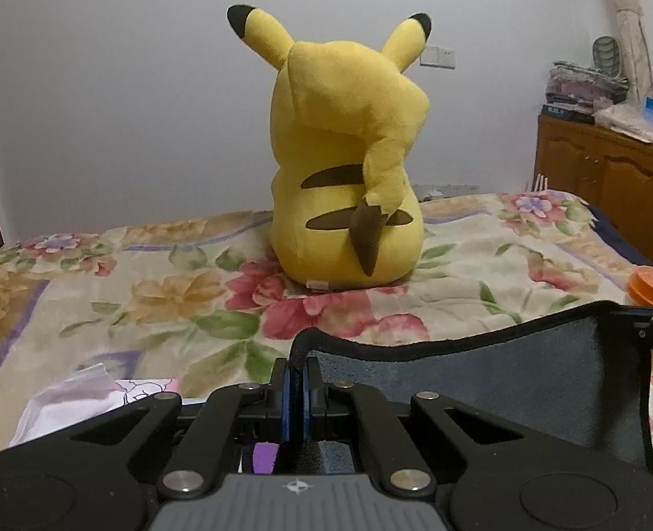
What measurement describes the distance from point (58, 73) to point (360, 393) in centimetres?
163.5

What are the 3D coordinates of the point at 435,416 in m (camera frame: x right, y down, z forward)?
(0.026, 0.035, 0.082)

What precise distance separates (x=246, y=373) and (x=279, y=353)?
4.8cm

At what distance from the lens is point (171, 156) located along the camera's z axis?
135.8 cm

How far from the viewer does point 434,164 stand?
1624 mm

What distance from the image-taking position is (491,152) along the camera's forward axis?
1.645 meters

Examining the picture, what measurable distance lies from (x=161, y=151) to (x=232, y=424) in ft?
4.855

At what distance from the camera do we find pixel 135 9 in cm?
106.6

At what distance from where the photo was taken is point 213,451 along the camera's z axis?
6.6cm

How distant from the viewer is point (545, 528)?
0.042m

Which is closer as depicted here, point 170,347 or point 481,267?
point 170,347

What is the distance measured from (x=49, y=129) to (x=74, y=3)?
531mm

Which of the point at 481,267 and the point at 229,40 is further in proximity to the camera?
the point at 229,40

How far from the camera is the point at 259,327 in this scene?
0.464 m

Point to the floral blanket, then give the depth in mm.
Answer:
(89, 293), 513 mm

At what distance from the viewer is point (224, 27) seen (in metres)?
1.190

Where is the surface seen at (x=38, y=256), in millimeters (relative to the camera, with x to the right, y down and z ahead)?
(-534, -20, 572)

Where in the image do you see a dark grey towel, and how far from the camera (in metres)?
(503, 386), 0.204 metres

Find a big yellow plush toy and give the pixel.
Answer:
(343, 153)

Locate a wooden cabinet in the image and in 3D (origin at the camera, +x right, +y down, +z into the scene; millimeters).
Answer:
[622, 189], at (1178, -306, 1168)

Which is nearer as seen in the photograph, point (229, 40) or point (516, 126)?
point (229, 40)
